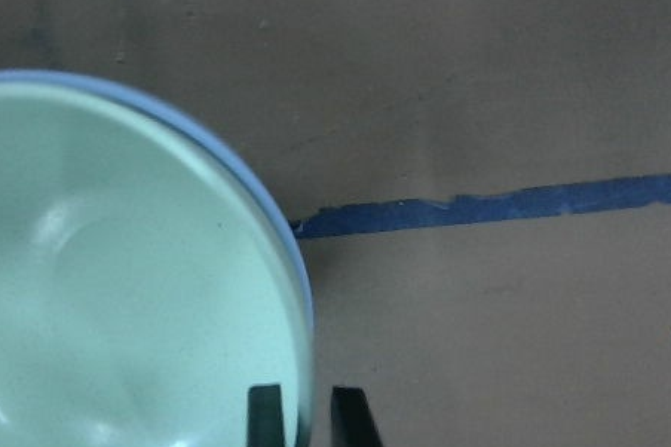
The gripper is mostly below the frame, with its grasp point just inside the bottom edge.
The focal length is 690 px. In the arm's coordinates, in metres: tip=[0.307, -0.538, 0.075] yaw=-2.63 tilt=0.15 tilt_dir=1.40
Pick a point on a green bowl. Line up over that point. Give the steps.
Green bowl: pixel (28, 302)
Spot straight below the gripper: (308, 424)
Error right in the image ≈ -0.089 m
Error up in the image ≈ 0.010 m
Image right, in the arm's axes = (cos(yaw), sin(yaw)) = (cos(-2.63), sin(-2.63)) = (-0.872, -0.490)
Image up, in the arm's axes = (-sin(yaw), cos(yaw)) = (0.490, -0.872)
Move = error right × image right + error up × image up = -0.089 × (-0.872, -0.490) + 0.010 × (0.490, -0.872) = (0.083, 0.035) m
New position = tip + move = (0.307, -0.538) + (0.083, 0.035) = (0.390, -0.503) m
Length of the move = √(0.083² + 0.035²) = 0.090 m
Already lined up (within 0.02 m)? 0.090 ≥ 0.02, so no
